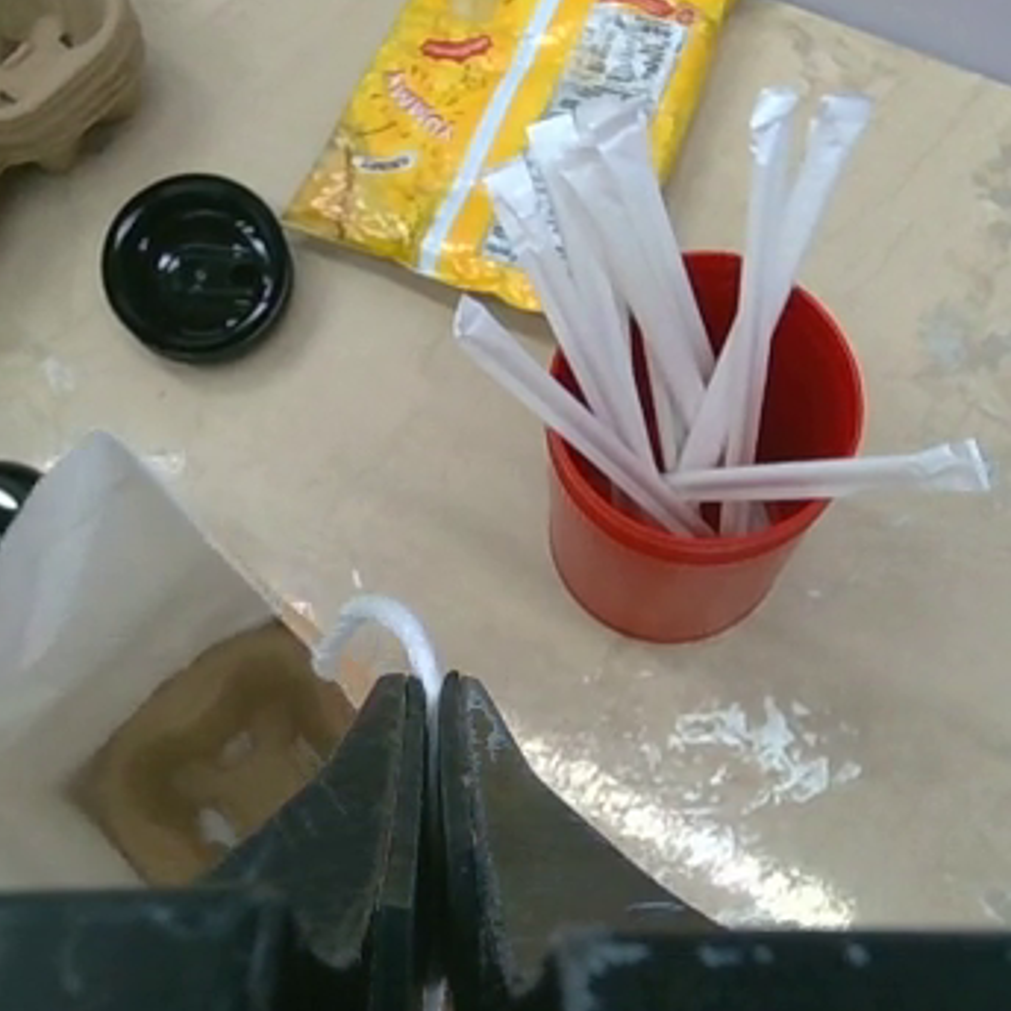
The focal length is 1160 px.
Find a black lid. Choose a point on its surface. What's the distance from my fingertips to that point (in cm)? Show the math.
Where the fingertips would meet: at (435, 701), depth ≈ 14.9 cm
Black lid: at (198, 263), depth ≈ 56.4 cm
Ahead = object depth - fingertip depth = 56.4 - 14.9 = 41.5 cm
Right of the fingertips ≈ -12.0 cm
Down from the fingertips ≈ -16.4 cm
Total distance = sqrt(ahead^2 + right^2 + down^2) = sqrt(41.5^2 + (-12.0)^2 + (-16.4)^2) = 46.2 cm
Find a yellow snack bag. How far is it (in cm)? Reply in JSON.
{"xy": [556, 1], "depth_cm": 57.7}
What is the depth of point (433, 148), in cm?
56.7
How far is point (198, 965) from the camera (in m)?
0.033
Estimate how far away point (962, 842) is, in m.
0.480
